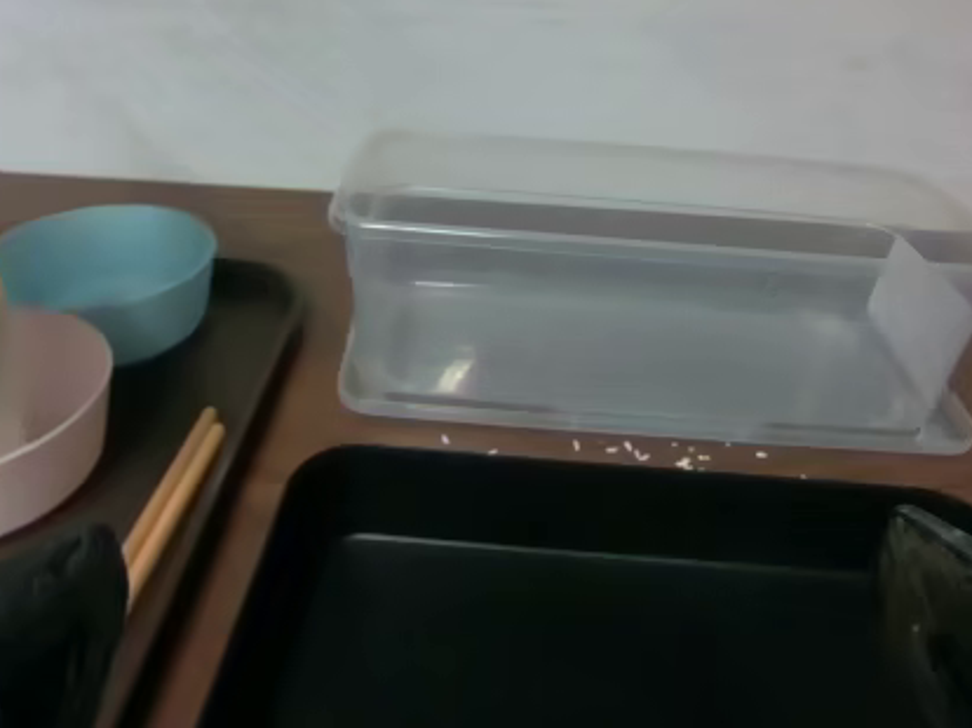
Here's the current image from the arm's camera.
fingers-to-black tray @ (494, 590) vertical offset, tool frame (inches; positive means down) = 6
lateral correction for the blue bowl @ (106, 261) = left
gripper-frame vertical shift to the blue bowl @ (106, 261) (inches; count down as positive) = 4
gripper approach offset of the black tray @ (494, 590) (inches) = 6
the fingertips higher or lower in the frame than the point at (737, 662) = higher
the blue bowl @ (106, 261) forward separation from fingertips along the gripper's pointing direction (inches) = 14
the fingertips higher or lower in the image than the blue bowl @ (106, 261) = lower
